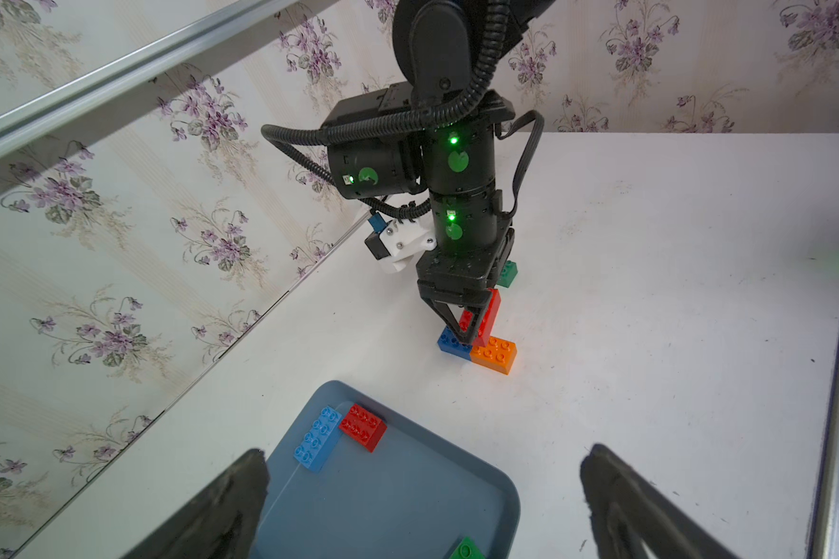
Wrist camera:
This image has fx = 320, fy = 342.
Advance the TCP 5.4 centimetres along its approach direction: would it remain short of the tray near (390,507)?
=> yes
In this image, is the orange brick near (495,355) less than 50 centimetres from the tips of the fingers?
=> yes
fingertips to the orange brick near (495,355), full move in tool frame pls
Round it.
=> right 8 centimetres, down 16 centimetres and forward 24 centimetres
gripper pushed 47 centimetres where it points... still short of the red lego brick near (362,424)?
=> no
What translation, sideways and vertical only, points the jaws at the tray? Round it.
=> left 4 centimetres and down 26 centimetres
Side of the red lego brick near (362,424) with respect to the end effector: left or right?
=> left
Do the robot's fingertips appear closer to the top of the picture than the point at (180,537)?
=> yes
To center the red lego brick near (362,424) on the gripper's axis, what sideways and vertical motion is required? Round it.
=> left 8 centimetres and down 23 centimetres
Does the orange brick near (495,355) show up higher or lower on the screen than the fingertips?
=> higher
